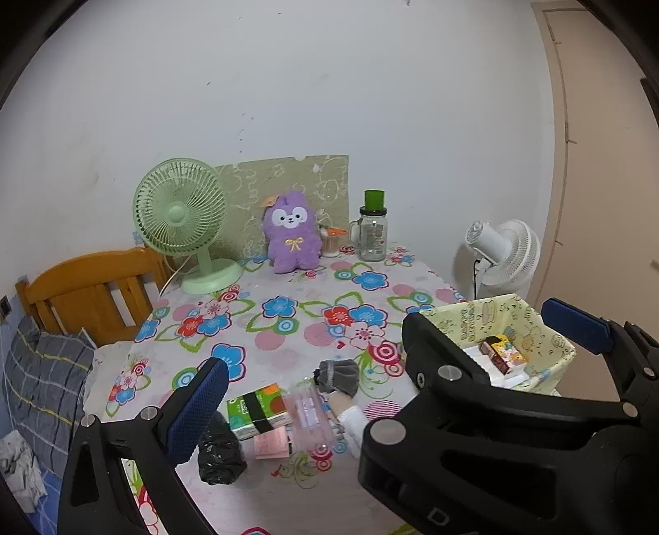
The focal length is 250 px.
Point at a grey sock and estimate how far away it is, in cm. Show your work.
Position in the image: (339, 375)
Endpoints: (313, 378), (359, 378)
Apparent size = 359 − 313 = 46 px
Real size ≈ 5.7 cm
Depth = focal length × real size / apparent size = 250 × 5.7 / 46 = 31.0 cm
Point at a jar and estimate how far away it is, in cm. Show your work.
Position in the image: (373, 235)
Endpoints: (367, 261), (369, 210)
Apparent size = √((369 − 367)² + (261 − 210)²) = 51 px
Real size ≈ 13.6 cm
Depth = focal length × real size / apparent size = 250 × 13.6 / 51 = 66.7 cm
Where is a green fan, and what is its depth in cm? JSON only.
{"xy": [181, 218], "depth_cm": 42.0}
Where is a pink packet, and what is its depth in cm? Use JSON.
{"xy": [309, 416], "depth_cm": 27.2}
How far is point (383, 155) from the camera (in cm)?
67.2
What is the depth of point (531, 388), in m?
0.185
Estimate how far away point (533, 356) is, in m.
0.278
